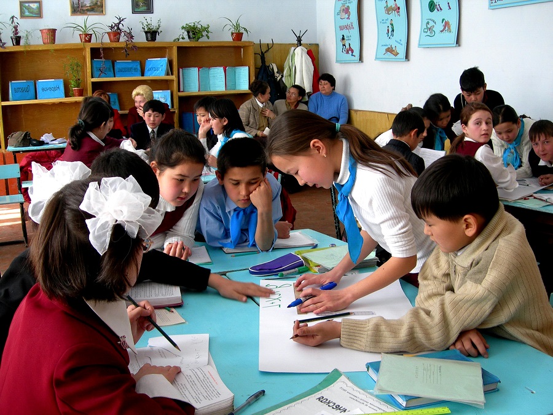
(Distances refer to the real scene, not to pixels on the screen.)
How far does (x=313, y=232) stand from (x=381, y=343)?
1136 mm

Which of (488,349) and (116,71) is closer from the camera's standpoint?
(488,349)

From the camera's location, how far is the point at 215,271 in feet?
6.06

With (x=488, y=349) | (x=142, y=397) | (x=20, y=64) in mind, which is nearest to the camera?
(x=142, y=397)

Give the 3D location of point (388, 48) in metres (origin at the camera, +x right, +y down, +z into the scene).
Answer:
(1.25, -1.78, 5.92)

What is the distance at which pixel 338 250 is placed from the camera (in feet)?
6.34

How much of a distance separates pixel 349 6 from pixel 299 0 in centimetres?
107

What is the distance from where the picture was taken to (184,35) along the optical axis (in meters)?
6.84

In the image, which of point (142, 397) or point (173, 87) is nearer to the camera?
point (142, 397)

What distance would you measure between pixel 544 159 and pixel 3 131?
18.4ft

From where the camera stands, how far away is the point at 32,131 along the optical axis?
6359mm

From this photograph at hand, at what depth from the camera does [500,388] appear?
1073 mm

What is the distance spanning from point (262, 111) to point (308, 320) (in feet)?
17.7

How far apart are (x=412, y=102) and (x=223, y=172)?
4004mm

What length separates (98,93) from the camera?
595 cm

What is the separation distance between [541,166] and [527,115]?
994 mm

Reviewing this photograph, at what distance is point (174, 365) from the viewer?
118 cm

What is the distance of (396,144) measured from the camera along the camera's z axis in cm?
311

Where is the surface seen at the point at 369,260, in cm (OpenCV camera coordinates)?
(32, 18, 182)

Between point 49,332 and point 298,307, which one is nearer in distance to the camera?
point 49,332

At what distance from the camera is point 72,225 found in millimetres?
878

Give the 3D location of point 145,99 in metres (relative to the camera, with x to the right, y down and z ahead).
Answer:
(-1.42, -1.17, 5.75)

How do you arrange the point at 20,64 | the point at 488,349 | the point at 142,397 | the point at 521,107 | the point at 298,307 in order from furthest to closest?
the point at 20,64
the point at 521,107
the point at 298,307
the point at 488,349
the point at 142,397
